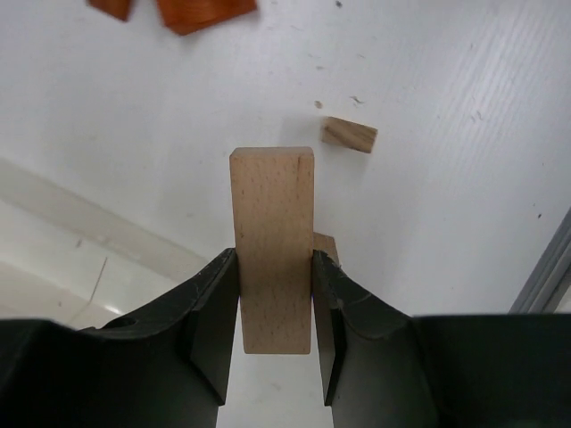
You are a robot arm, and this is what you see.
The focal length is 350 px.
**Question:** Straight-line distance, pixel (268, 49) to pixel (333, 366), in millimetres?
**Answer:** 224

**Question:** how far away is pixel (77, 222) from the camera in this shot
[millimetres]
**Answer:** 243

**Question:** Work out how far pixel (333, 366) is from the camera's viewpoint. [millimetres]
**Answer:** 81

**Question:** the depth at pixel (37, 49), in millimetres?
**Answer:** 250

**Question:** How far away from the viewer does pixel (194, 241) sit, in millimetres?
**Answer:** 287

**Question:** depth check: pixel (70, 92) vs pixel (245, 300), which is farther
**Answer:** pixel (70, 92)

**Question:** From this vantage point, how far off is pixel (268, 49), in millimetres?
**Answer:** 243

